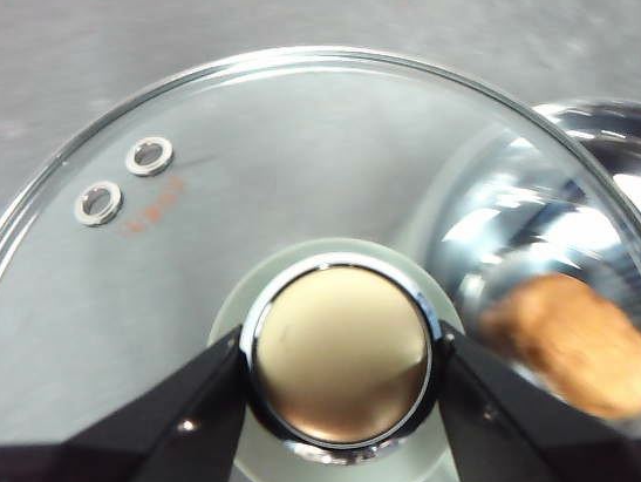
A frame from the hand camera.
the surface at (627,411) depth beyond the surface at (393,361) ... 16.9 cm
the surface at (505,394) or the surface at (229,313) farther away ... the surface at (229,313)
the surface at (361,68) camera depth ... 20.9 cm
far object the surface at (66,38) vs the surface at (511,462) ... the surface at (66,38)
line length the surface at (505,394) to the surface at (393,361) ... 2.4 cm
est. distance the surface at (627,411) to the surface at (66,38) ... 49.4 cm
